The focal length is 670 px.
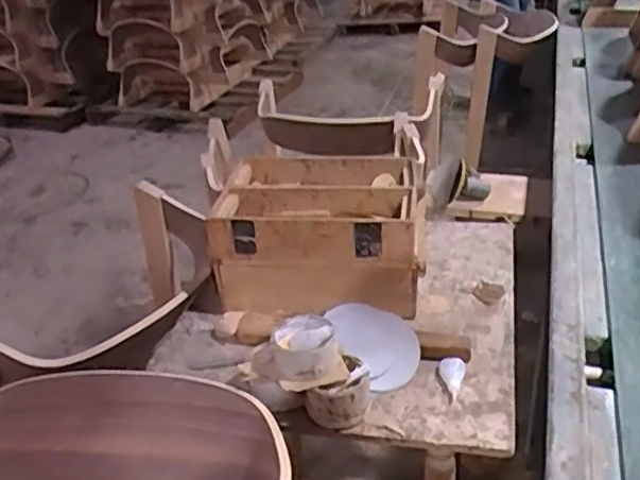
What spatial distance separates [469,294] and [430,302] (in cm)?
6.6

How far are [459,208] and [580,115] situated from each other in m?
0.44

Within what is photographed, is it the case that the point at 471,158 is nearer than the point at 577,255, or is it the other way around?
the point at 577,255

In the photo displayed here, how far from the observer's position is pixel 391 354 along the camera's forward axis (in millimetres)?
943

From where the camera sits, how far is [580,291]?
1.05 metres

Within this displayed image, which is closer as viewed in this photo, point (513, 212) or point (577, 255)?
point (577, 255)

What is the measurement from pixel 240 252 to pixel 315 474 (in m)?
0.74

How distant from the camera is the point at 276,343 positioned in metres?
0.87

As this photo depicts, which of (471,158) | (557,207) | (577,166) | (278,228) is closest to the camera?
(278,228)

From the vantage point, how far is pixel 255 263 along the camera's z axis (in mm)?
1068

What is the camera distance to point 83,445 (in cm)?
88.9

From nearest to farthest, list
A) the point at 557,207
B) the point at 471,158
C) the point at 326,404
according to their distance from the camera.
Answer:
the point at 326,404
the point at 557,207
the point at 471,158

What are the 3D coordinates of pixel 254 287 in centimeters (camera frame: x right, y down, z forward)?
(-10.9, 7.8, 109.9)

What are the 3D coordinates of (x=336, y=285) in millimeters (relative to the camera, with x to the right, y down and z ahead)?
(27, 71, 1055)

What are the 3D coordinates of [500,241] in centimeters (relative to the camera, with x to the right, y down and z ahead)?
(33.9, 0.3, 125.4)

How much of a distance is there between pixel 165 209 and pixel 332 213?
50.7cm

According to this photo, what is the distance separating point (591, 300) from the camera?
102.6 centimetres

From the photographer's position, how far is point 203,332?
3.476 ft

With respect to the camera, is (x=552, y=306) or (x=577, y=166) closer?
(x=552, y=306)

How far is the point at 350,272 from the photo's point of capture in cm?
103.3

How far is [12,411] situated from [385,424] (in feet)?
1.61

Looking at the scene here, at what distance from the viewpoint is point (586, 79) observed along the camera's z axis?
2.00 meters

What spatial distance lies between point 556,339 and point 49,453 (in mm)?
718
